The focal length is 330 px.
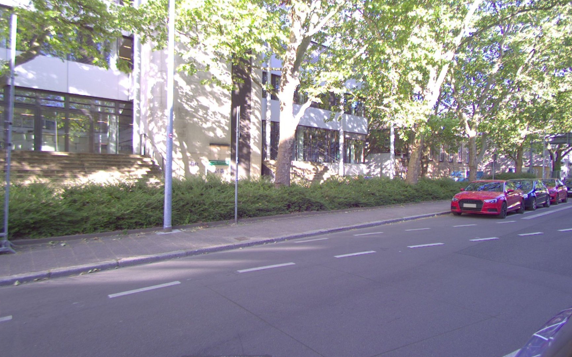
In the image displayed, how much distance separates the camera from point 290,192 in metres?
11.2

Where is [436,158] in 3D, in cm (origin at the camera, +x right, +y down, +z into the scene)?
(2294, -295, 5041)

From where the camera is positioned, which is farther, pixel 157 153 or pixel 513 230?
pixel 157 153

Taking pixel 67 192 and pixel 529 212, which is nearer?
pixel 67 192

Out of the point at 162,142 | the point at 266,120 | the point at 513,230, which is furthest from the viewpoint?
the point at 266,120

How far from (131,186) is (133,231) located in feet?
6.76

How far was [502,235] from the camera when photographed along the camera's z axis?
8415 millimetres

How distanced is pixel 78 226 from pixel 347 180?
10769 millimetres

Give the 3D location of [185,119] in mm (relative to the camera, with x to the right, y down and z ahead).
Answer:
(-5177, -2935, 16693)

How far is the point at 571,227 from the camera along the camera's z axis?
9.71 metres

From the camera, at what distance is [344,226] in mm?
9507

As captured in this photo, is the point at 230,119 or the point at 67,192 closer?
the point at 67,192

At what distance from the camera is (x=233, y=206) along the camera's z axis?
9.45 metres

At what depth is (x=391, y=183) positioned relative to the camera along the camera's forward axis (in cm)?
1655

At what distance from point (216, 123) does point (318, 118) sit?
46.2 ft

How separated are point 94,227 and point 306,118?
2331cm

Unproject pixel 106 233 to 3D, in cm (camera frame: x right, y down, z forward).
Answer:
(-399, 117, 724)

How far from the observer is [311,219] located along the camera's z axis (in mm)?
10180

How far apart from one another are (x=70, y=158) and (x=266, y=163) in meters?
10.7

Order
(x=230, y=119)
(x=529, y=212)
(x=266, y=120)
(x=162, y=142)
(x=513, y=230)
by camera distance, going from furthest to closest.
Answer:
(x=266, y=120)
(x=230, y=119)
(x=162, y=142)
(x=529, y=212)
(x=513, y=230)

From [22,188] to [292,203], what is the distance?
24.2 ft

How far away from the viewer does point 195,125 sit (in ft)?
56.0

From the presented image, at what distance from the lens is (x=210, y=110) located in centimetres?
1758
